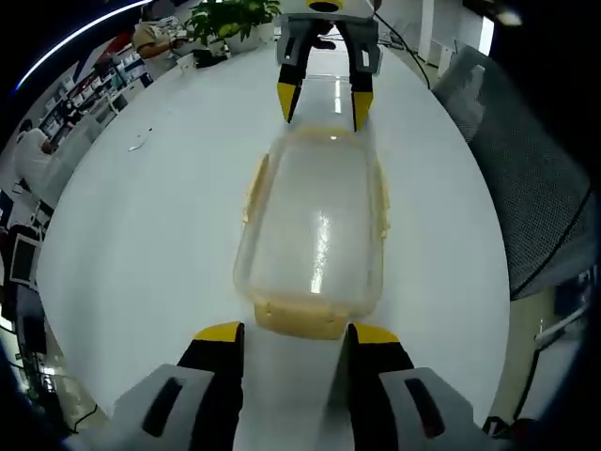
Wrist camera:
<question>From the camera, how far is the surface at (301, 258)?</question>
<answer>151 mm</answer>
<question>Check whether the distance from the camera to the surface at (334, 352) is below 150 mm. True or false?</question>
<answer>True</answer>
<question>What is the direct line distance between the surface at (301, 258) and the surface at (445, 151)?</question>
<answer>233 mm</answer>
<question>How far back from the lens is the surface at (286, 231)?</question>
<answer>162 mm</answer>
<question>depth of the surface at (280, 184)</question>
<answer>184 mm</answer>
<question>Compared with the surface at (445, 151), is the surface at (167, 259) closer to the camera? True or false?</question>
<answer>True</answer>
